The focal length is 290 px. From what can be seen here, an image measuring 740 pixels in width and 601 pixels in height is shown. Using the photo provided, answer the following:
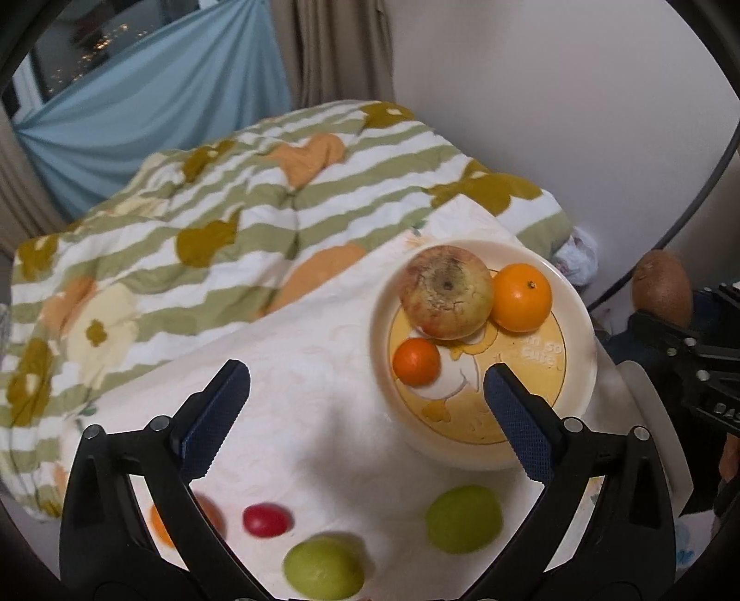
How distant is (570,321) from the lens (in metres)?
0.208

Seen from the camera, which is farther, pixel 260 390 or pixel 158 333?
pixel 158 333

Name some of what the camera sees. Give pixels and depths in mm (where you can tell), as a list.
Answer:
- large blotchy yellow-red apple (444,290): 189 mm
- white embossed cloth (296,416): 204 mm
- small orange mandarin (416,355): 193 mm
- small red fruit (267,519)
- bigger orange (522,297): 195 mm
- orange fruit (159,525)

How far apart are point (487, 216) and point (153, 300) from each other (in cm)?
65.0

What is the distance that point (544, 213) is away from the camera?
1.438 ft

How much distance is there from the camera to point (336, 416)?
0.204 m

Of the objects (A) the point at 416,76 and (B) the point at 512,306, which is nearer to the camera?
(B) the point at 512,306

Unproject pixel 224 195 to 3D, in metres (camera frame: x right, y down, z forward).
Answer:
(-0.386, -0.235, 0.669)

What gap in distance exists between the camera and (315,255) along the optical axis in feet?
1.679

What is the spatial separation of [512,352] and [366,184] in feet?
1.787

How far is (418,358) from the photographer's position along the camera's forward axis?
0.193m

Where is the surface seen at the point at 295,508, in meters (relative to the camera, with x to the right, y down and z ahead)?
(-0.055, 0.171, 0.161)

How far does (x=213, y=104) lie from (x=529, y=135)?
125.2 centimetres

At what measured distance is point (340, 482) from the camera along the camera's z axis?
0.173 m

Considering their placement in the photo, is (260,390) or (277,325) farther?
(277,325)

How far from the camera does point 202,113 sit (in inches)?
37.55

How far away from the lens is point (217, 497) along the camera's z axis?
0.527 feet

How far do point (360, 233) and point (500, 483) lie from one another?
443mm
